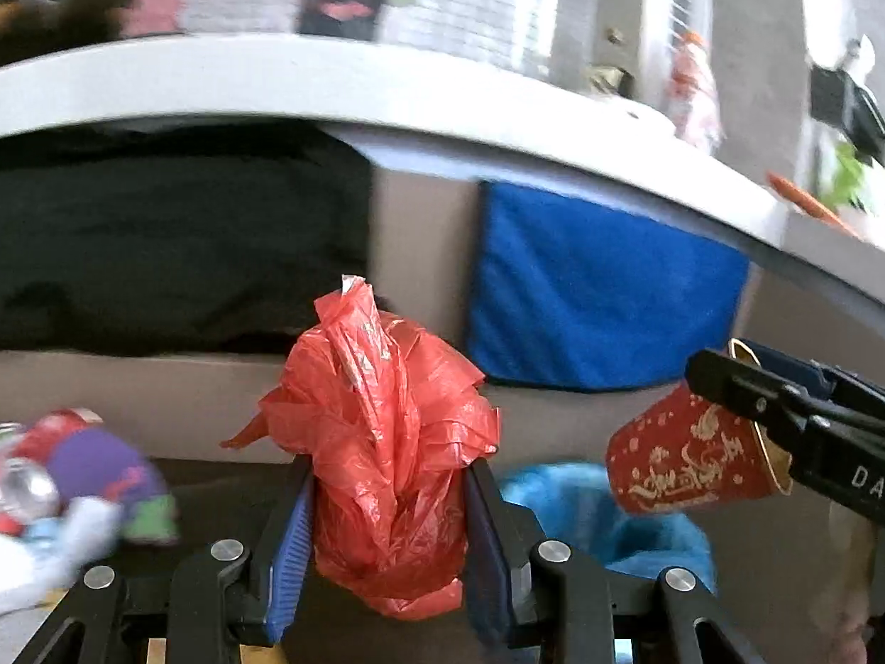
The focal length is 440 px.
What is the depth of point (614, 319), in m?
0.357
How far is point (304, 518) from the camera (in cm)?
9.6
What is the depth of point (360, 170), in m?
0.277
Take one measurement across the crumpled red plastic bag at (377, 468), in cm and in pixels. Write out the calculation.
Physical size ≈ 7.6 cm
Endpoints: (314, 563), (456, 350)
Size in pixels = √((456 − 314)² + (563 − 350)²) = 256 px
